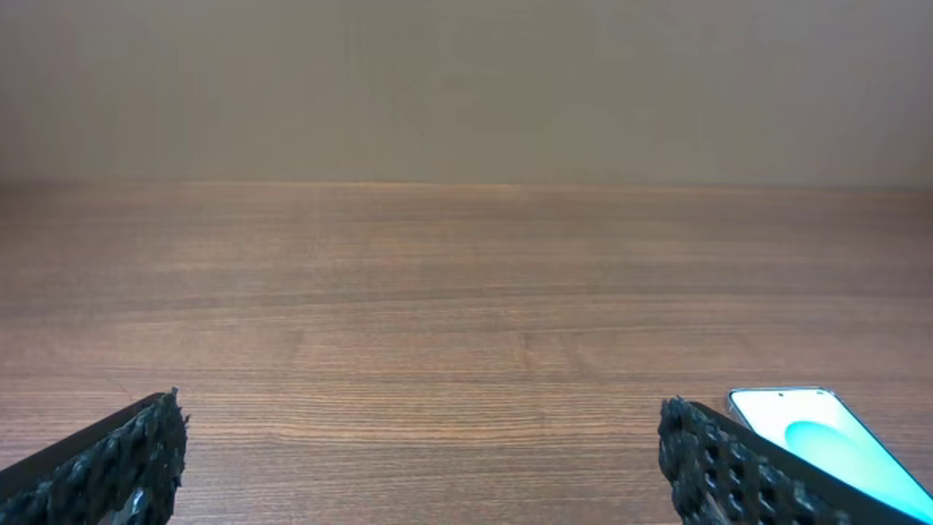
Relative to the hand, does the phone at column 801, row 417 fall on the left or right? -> right
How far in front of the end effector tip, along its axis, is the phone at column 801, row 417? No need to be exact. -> 16 cm
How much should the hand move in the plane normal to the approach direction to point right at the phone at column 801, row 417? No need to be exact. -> right by 23 cm; down by 16 cm
